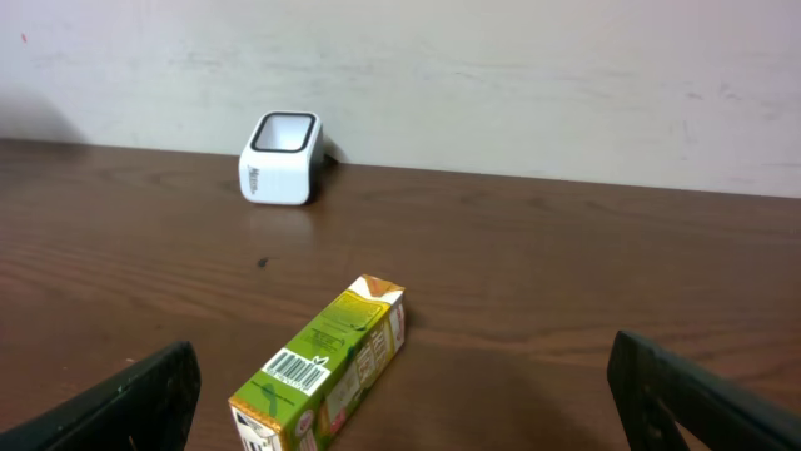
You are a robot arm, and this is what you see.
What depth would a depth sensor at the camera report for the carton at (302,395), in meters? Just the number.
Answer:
0.213
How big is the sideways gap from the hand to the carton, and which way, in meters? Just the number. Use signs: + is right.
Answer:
-0.050
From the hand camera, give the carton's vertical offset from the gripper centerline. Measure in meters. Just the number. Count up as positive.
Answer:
-0.099
